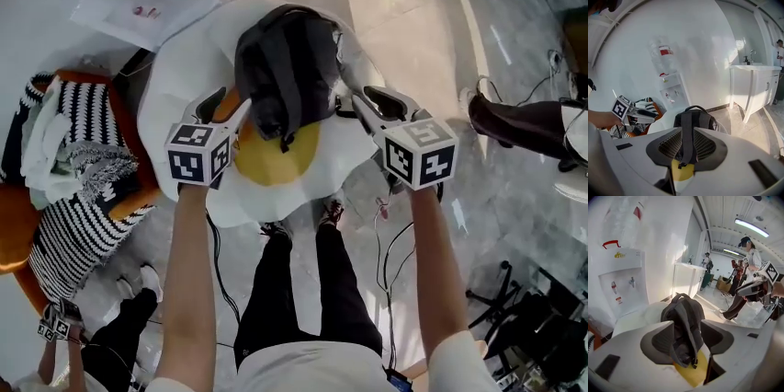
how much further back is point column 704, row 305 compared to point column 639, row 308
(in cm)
94 cm
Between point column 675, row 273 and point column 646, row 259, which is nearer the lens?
point column 646, row 259
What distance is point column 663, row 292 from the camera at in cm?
101 cm
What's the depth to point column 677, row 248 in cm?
87 cm
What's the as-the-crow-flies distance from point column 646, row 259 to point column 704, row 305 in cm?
134 cm
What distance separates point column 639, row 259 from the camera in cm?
23 cm
